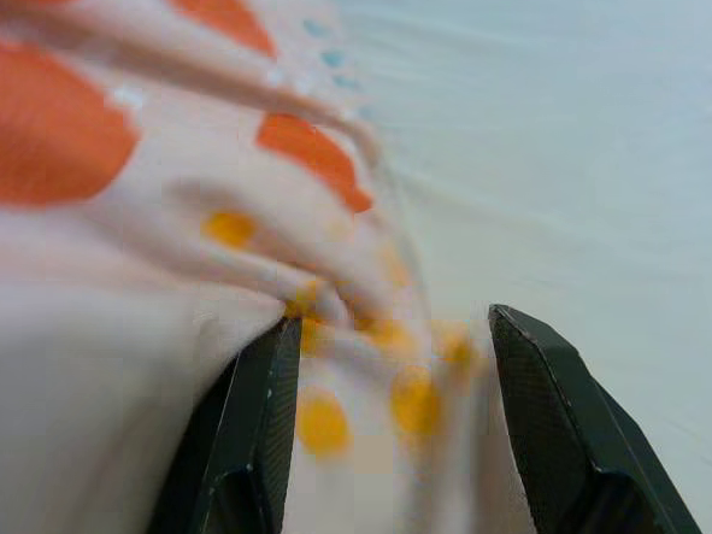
Operator: Guess how far the surface at (577,474) is from the lens.
Robot: The surface at (577,474) appears at a camera distance of 7.2 cm.
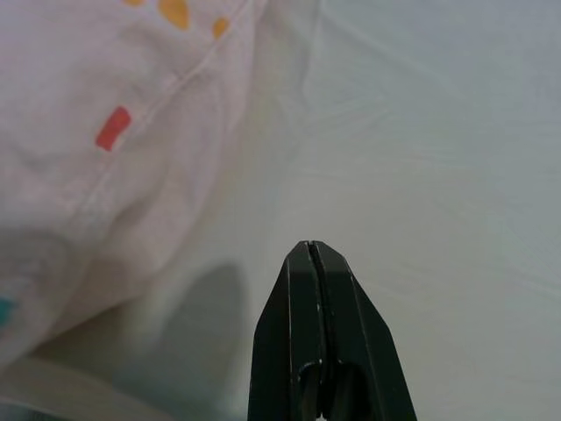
Operator: Guess how far the surface at (127,108) is from the lens.
Robot: The surface at (127,108) appears at a camera distance of 9.4 cm.
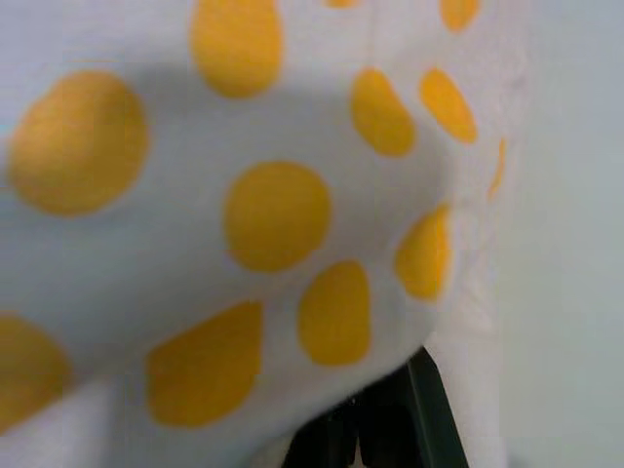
Operator: Guess how far the surface at (412,409) is from the lens.
Robot: The surface at (412,409) appears at a camera distance of 6.6 cm.
